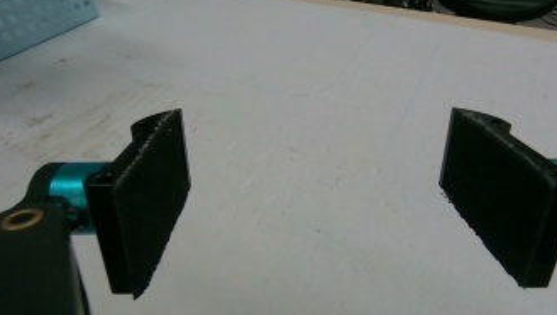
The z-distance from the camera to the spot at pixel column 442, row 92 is 318 mm.
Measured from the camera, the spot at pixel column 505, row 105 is 299 mm away.
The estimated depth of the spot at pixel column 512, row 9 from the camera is 923 mm.
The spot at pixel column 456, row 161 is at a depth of 102 mm.
